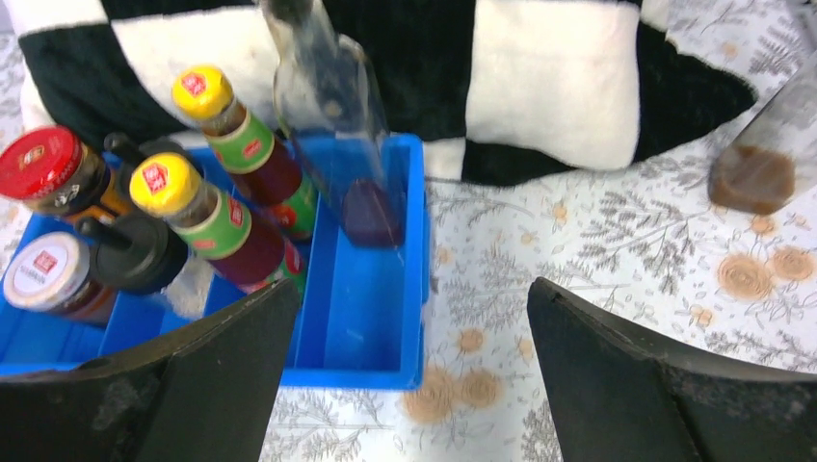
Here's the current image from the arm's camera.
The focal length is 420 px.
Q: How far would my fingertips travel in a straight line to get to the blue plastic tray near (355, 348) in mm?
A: Roughly 229 mm
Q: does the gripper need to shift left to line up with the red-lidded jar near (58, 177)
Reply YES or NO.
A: YES
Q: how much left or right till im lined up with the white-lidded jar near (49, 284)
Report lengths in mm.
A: 273 mm to the left
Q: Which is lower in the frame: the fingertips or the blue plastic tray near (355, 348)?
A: The blue plastic tray near (355, 348)
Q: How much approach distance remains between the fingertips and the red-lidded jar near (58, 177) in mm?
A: Roughly 147 mm
